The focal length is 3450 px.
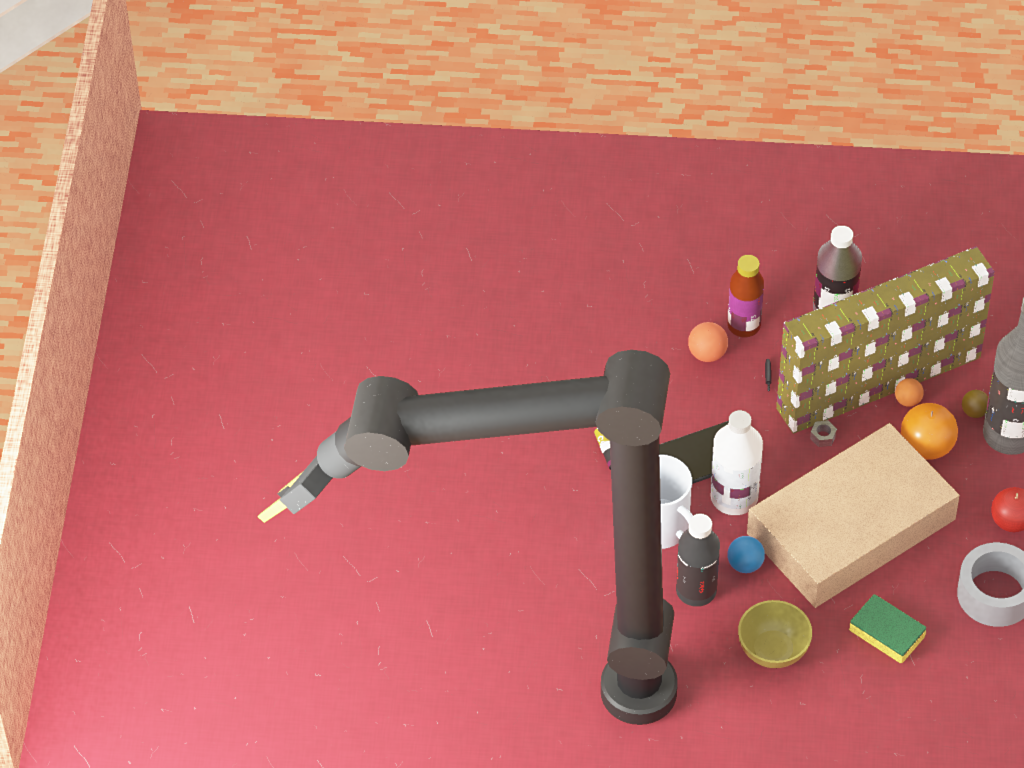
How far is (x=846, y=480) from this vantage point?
15.535 ft

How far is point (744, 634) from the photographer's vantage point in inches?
182.45

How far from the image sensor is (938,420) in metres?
4.78

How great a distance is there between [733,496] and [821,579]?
0.18m

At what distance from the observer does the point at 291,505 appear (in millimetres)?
4234

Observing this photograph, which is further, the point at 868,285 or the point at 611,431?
the point at 868,285

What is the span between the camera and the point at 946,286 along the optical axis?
15.606ft

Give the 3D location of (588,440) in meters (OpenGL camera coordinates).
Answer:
(0.108, -0.079, -4.854)

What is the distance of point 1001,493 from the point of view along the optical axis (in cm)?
473.4

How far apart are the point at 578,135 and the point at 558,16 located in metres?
1.17

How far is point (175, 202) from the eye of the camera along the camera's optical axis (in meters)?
5.12

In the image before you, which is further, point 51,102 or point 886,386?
point 51,102

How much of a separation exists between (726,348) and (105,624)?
3.162ft

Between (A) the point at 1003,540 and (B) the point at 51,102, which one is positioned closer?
(A) the point at 1003,540

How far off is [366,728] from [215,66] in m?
2.00

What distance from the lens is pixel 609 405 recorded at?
4.03 meters

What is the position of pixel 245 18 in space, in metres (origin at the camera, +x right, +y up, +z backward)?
(-0.488, 0.670, -6.328)

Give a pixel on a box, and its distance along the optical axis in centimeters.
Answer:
[852, 514], 470.1 centimeters
